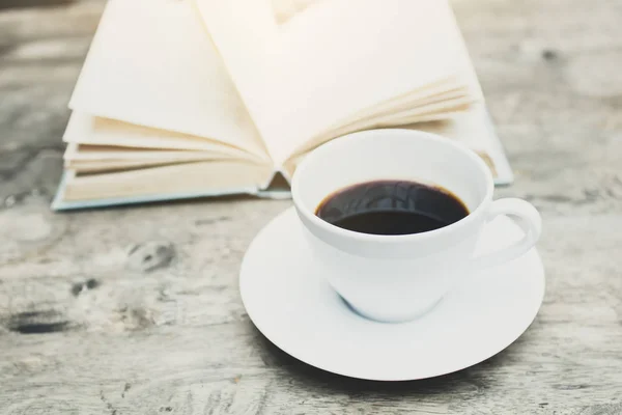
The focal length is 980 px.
Where along the depth axis is the cup rim at (389,238), counting from the camera?

roughly 419 mm

Under 1000 mm from the camera, the white saucer at (374,342)?

yes

what depth is the white ceramic cup at (414,255) at

roughly 424 mm

From this vantage point, how far off is the cup handle at (522,221)?

roughly 457 mm

